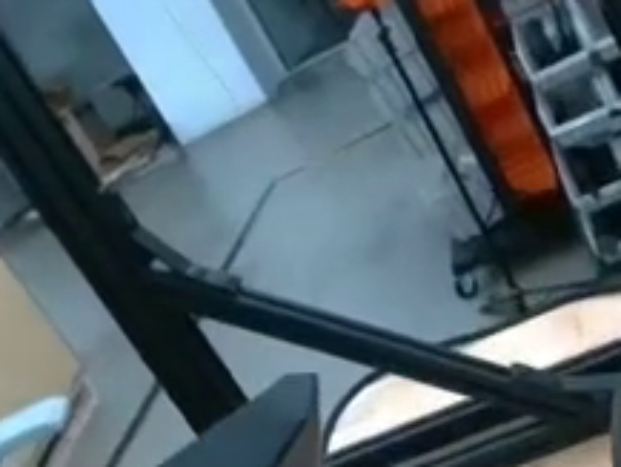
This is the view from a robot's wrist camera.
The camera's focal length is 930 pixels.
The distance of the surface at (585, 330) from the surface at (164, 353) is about 32.3 cm.
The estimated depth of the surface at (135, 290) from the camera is 60.6 cm.
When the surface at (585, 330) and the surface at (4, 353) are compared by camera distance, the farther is the surface at (4, 353).
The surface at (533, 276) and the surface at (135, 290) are 208.6 cm apart.
